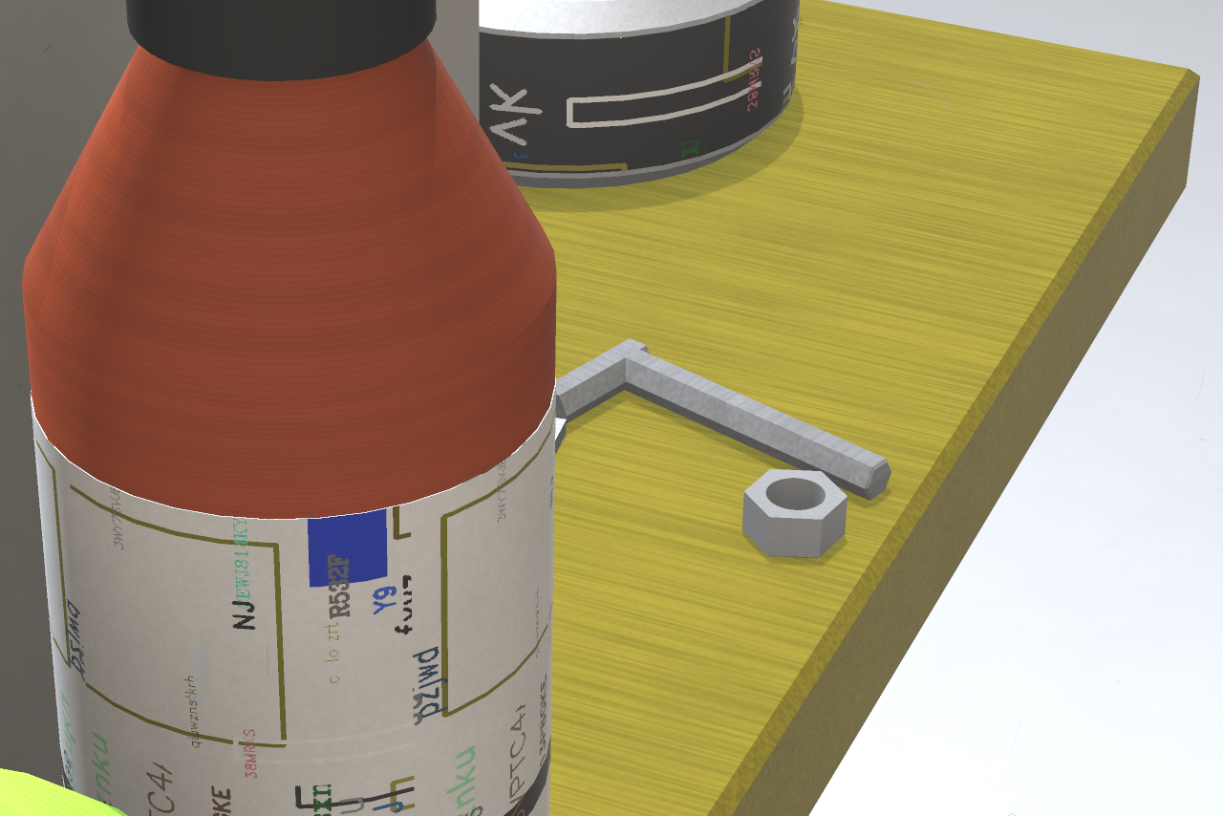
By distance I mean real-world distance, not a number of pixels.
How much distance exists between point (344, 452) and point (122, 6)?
0.068 m

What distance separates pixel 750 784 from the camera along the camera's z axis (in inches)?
16.07

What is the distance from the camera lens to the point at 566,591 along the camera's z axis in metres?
0.442

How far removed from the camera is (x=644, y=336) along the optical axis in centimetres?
50.4

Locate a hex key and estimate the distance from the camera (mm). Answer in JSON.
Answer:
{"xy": [719, 415], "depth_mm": 476}

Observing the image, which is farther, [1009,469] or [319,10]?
[1009,469]

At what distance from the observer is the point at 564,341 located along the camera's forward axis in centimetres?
50.2

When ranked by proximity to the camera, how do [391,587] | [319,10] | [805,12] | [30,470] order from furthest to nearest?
[805,12], [30,470], [391,587], [319,10]

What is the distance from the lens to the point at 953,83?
58.7 cm

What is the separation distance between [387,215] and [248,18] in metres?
0.023

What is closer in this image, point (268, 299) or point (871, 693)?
point (268, 299)

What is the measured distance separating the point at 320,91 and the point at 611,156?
24.4cm

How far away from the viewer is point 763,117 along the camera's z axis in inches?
21.94

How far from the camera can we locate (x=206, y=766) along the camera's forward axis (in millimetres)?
323

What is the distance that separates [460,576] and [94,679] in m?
0.041

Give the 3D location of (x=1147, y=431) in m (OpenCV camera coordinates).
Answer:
(0.280, 0.012, 1.651)

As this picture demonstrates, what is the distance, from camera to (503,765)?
1.103ft

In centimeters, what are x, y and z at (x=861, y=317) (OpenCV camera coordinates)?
(4.0, -1.5, 51.0)
